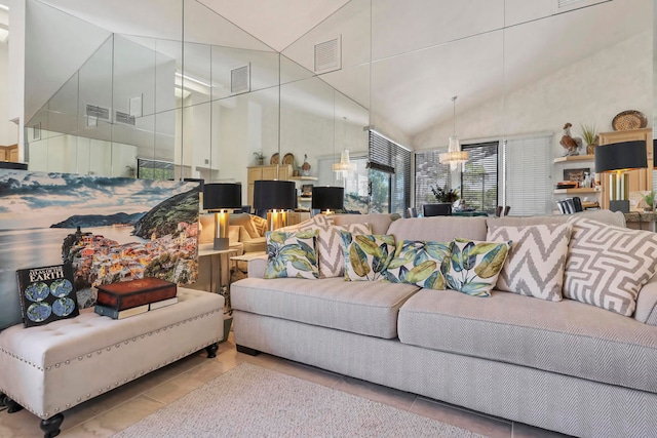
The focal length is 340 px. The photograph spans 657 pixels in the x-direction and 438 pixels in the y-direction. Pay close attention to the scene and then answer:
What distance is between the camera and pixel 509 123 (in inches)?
152

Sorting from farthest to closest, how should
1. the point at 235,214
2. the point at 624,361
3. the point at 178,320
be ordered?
1. the point at 235,214
2. the point at 178,320
3. the point at 624,361

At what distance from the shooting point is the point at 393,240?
245 cm

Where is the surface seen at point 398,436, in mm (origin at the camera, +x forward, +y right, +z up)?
(1456, 304, -941)

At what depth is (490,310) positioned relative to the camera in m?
1.62

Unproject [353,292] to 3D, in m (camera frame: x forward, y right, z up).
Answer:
(1.99, 0.15, -0.44)

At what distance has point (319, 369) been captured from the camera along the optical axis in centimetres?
210

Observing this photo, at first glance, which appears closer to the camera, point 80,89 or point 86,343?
point 86,343

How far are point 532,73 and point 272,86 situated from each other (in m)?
3.31

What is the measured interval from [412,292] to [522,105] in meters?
2.96

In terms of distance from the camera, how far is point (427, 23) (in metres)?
4.14

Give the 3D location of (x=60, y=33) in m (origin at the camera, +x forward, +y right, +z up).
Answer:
(2.23, -1.78, 1.23)

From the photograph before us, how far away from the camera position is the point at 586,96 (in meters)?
3.54

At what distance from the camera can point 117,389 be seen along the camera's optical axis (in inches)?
72.7

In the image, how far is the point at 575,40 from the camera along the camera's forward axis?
3.58m

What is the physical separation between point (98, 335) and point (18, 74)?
1.67 meters

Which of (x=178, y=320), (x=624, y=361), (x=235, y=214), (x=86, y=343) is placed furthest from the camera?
(x=235, y=214)

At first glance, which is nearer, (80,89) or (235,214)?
(80,89)

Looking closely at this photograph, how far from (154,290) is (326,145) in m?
3.58

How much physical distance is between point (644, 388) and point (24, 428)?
2559 mm

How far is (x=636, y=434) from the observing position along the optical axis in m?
1.29

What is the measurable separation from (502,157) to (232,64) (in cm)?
358

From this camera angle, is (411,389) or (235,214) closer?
(411,389)
